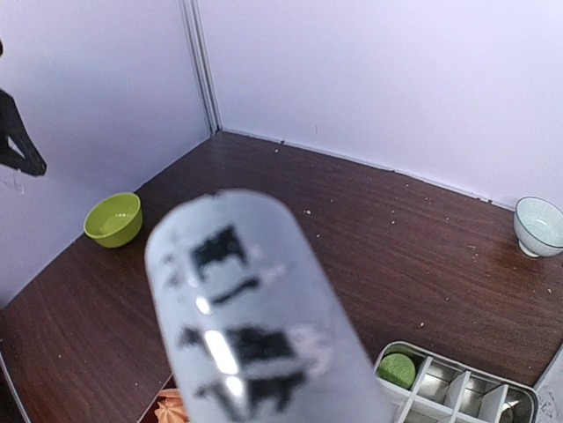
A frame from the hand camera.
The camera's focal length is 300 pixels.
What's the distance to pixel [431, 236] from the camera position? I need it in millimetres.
From where the picture was taken, pixel [431, 236] is about 422 millimetres away.
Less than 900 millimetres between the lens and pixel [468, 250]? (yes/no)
yes
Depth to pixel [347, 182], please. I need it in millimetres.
The camera is separated from pixel [347, 182] by 539 millimetres.
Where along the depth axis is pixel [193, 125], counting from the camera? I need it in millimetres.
The camera is separated from pixel [193, 125] by 740 millimetres.
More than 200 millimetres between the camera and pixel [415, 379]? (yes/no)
yes
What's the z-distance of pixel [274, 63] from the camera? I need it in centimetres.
The estimated depth of pixel [274, 63] from the camera is 58.3 centimetres.
